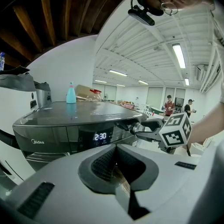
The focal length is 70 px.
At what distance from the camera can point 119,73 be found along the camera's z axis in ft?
11.27

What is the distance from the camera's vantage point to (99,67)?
3.60m

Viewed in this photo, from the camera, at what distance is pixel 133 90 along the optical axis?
5092 millimetres

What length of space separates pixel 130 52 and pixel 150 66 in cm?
135.9

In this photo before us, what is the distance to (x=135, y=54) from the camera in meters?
1.95

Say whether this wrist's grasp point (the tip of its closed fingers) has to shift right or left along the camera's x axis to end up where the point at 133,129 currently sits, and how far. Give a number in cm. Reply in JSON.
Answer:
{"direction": "right", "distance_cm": 7.9}

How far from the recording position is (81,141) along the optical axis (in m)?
0.18

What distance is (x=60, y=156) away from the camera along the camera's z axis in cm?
15.9

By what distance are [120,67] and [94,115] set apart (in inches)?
156.32

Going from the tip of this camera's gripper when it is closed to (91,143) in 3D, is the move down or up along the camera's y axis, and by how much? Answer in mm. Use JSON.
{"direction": "down", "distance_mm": 48}

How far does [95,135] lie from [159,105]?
5.55m

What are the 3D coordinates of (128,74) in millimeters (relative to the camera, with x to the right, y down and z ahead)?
(1096, -2597, 4076)

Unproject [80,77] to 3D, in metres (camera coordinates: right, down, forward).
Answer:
(-0.759, -0.824, 1.396)

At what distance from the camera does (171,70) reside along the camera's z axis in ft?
7.02

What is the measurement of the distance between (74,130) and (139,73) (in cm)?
463.6

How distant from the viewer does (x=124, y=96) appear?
5.54 m

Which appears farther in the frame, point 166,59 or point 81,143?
point 166,59

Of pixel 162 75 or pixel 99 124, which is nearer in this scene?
pixel 99 124

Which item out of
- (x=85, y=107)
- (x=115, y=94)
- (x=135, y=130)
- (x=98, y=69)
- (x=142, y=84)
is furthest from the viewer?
(x=115, y=94)

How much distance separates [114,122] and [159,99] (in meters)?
5.52

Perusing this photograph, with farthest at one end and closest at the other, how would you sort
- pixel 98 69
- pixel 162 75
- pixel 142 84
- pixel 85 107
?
pixel 142 84
pixel 98 69
pixel 162 75
pixel 85 107

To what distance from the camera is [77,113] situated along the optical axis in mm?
257

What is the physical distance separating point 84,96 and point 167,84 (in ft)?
19.02

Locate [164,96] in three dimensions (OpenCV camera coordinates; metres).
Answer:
(3.973, -1.158, 4.101)

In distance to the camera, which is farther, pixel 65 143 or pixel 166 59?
pixel 166 59

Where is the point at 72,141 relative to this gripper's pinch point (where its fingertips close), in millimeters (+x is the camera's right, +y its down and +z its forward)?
(-133, 34, 62)

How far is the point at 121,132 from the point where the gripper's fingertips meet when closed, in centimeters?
15.1
